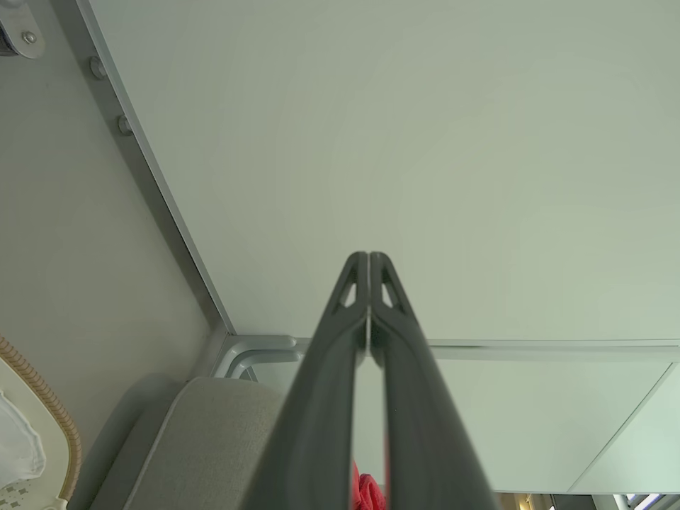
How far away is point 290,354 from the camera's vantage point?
925 mm

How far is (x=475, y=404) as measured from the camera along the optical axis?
101.1cm

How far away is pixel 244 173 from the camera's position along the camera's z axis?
626 millimetres

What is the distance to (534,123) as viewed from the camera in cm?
50.1

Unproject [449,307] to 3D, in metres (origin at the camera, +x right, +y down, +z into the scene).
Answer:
(0.251, 0.120, 0.779)

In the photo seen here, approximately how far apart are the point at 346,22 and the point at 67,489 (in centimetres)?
66.4

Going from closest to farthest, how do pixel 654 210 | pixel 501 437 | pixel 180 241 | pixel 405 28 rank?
pixel 405 28, pixel 654 210, pixel 180 241, pixel 501 437

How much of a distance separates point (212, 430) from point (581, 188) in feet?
2.459

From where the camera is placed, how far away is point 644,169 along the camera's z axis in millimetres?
511

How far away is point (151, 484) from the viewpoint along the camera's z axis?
1.766ft

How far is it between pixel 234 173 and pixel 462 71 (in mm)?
414

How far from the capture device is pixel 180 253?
842mm

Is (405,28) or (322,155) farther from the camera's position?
(322,155)

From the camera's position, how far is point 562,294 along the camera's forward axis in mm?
705

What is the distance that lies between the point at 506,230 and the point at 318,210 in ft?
1.168

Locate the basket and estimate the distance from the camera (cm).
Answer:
[11,354], 33.3 cm

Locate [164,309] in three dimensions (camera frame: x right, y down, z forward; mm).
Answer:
(-386, 121, 781)

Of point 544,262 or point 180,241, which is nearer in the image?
point 544,262
